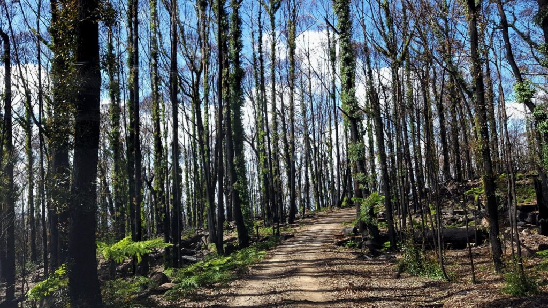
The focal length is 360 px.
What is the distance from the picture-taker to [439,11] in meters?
9.42

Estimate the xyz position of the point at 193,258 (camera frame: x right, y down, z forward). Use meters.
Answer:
(-4.10, 5.29, 18.31)

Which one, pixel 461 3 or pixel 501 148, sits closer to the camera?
pixel 501 148

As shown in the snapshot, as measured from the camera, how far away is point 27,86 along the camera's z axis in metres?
14.3

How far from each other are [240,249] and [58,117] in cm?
1019

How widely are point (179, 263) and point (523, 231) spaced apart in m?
13.3

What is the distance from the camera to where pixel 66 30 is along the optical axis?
7.43m

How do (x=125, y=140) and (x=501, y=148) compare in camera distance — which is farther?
(x=125, y=140)

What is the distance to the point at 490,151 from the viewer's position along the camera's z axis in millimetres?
8938

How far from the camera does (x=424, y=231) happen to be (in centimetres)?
955

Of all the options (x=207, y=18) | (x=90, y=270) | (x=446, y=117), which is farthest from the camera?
(x=207, y=18)

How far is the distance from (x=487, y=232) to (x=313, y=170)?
1110 inches

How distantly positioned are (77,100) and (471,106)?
54.3 ft

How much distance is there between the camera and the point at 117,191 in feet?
77.4

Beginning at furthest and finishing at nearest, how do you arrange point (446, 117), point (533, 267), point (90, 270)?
point (446, 117) > point (533, 267) > point (90, 270)

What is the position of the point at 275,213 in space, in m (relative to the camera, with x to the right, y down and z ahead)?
(0.08, 3.50, 21.09)

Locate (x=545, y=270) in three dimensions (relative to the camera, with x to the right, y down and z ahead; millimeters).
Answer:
(6153, 2642, 8172)

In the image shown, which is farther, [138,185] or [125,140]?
[125,140]

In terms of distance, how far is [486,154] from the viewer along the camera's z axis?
868 cm

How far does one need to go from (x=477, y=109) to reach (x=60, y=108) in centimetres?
940

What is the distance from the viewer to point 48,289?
6945 millimetres

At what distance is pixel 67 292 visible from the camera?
709 cm

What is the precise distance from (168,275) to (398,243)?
8.16m
